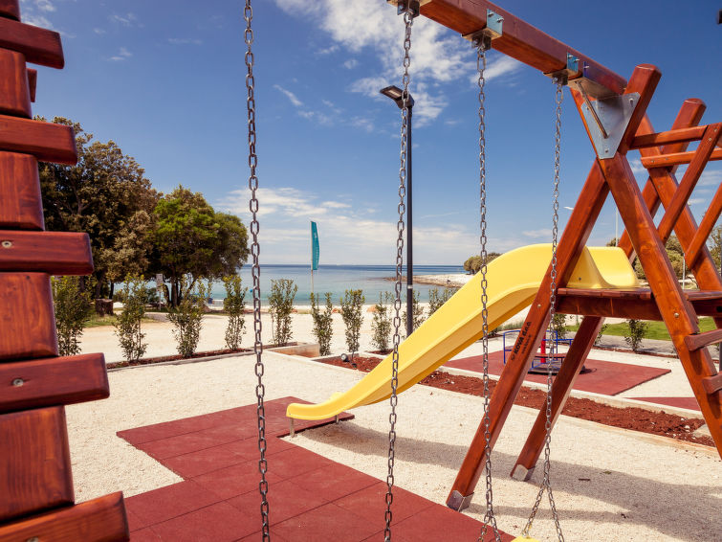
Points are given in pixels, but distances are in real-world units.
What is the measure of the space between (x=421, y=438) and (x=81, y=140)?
2924 cm

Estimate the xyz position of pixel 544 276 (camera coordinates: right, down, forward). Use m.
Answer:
(1.64, 0.05, 4.32)

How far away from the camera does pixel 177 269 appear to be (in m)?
34.9

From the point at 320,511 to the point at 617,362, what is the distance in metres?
9.95

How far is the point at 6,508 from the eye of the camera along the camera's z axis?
1235 millimetres

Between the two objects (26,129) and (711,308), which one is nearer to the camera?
(26,129)

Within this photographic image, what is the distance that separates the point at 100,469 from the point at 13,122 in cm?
526

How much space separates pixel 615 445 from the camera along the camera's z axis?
20.9ft

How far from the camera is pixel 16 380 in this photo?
4.28ft

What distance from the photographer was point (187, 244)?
3456 cm

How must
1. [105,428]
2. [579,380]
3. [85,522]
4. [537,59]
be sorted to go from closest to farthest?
[85,522] < [537,59] < [105,428] < [579,380]

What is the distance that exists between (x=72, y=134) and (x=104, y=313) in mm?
27918

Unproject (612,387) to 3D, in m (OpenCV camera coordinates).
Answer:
(4.87, 2.25, 9.36)

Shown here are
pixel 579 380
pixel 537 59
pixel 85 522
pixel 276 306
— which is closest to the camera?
pixel 85 522

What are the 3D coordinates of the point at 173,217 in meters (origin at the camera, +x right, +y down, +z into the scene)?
(-13.09, -3.71, 33.75)

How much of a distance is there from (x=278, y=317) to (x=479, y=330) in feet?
33.7

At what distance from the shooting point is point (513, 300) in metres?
4.63

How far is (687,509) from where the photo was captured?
4.61 metres

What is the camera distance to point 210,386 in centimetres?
969

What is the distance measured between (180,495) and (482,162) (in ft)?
13.7

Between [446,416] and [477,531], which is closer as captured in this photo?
[477,531]

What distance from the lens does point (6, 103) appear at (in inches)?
57.4

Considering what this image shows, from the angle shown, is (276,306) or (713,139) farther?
(276,306)
